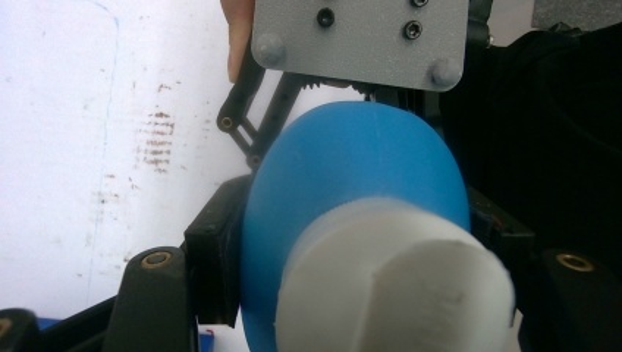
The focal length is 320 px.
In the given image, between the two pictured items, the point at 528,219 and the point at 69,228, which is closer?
the point at 69,228

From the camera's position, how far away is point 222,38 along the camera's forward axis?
0.381m

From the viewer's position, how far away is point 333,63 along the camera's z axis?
3.58 inches

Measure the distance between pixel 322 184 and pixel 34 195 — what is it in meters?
0.447

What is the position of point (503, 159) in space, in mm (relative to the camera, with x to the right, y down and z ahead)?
(266, -24, 438)

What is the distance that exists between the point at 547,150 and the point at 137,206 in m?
0.510

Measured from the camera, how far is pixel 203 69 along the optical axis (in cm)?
38.2

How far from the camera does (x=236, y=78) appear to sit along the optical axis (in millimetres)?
137

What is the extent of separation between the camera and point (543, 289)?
6.4 cm

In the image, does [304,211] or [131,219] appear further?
[131,219]

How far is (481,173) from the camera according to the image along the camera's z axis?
46.7 centimetres

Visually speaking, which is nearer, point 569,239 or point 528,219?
point 569,239

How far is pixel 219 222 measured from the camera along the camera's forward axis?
0.249ft

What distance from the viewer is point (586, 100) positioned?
1.224ft

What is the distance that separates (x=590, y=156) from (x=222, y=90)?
43.0cm

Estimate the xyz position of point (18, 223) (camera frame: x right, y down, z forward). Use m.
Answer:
(-0.347, 0.056, 0.374)

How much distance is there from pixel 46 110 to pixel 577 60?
65.5cm

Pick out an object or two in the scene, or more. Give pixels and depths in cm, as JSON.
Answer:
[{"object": "cap", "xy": [396, 286], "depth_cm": 5.1}, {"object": "blue shoulder", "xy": [352, 163], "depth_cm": 7.3}]
